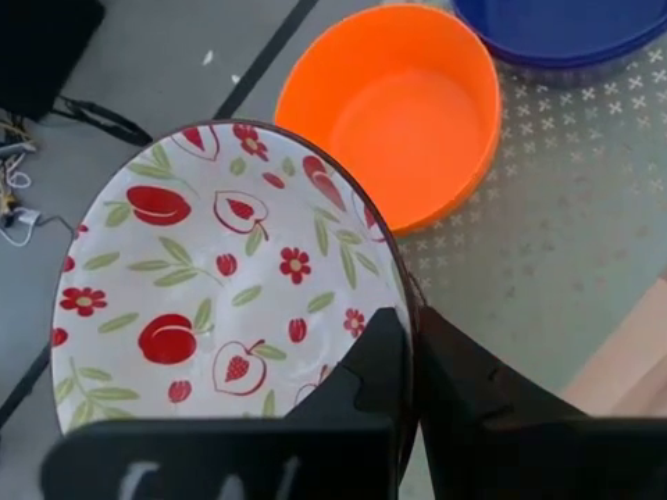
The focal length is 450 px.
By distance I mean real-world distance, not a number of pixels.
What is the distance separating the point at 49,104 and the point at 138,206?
7.682 feet

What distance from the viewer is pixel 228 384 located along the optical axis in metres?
0.15

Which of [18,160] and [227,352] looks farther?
[18,160]

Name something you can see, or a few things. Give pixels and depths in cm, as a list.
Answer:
- patterned mini bowl (220, 278): 16.0 cm

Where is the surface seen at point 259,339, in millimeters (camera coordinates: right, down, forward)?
(-25, 30, 153)

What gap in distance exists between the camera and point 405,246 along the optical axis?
264mm

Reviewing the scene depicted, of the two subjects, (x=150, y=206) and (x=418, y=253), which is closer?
(x=150, y=206)

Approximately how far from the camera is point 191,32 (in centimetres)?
178.2

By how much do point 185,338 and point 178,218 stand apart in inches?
1.64

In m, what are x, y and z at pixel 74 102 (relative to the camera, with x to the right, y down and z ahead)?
(-0.915, -0.525, 1.661)

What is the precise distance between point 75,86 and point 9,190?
567 millimetres

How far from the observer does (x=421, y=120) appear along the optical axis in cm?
25.5

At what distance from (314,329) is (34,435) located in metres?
2.20

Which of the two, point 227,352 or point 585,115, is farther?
point 585,115

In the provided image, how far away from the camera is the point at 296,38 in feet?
5.12

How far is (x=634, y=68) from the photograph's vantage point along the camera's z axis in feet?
0.73

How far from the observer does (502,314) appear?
234mm

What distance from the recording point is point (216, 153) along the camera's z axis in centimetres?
13.7
